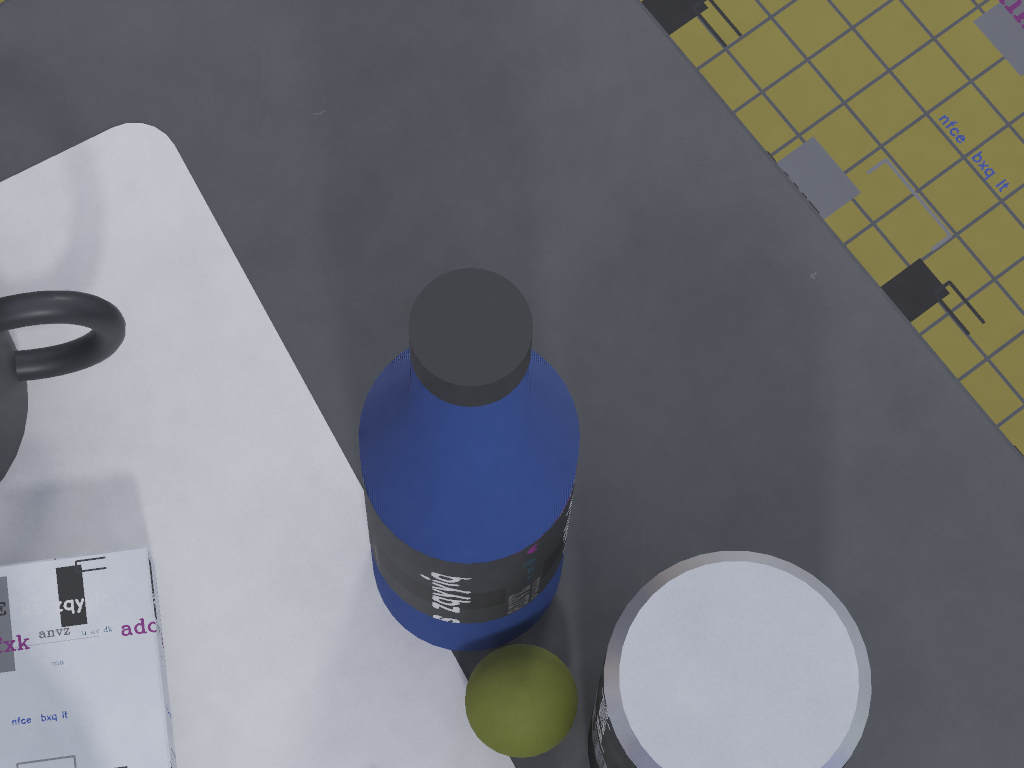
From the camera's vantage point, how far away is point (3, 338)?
2.910ft

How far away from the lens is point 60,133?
0.96 m

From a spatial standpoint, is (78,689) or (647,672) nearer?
(647,672)

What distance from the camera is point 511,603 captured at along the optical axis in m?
0.86

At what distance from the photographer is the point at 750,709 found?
2.622 ft

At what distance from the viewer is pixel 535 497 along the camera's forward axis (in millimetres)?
776

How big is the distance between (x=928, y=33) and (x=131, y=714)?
1.20m

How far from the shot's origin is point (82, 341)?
0.91 meters

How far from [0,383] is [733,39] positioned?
113.9 centimetres

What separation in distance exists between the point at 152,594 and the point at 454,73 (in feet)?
0.68

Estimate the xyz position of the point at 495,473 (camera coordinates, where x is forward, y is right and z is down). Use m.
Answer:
(0.758, -0.004, 0.023)

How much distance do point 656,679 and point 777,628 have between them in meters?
0.04

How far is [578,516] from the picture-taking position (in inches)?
36.55

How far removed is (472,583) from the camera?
0.83 m

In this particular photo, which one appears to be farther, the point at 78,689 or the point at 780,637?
the point at 78,689

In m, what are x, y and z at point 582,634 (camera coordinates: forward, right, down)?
(0.917, 0.022, 0.079)

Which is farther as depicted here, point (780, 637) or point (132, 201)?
point (132, 201)

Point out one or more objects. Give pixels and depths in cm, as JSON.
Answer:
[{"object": "bottle", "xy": [468, 467], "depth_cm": 75.4}]
